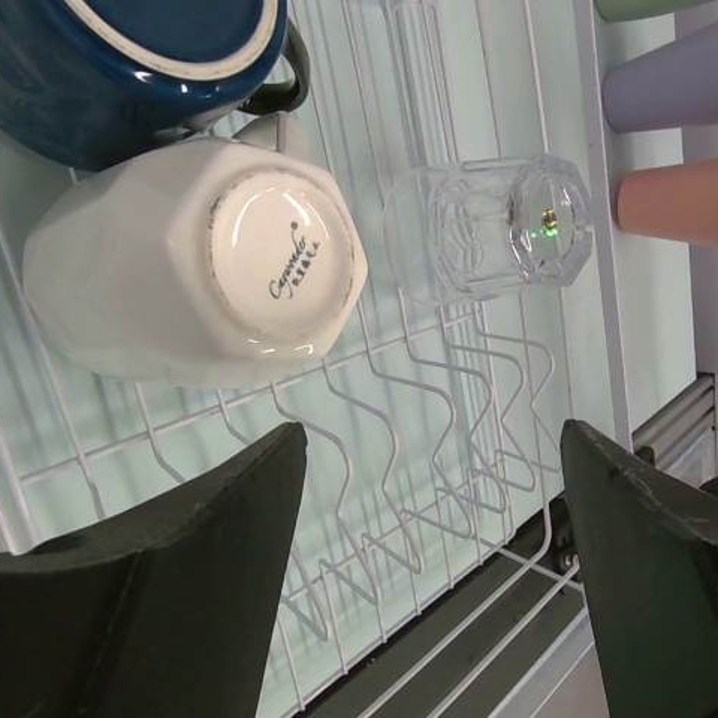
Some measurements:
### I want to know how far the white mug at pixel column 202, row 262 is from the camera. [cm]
roughly 14.5 cm

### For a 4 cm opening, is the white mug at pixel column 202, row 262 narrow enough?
no

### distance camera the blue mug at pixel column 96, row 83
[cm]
roughly 16.0 cm

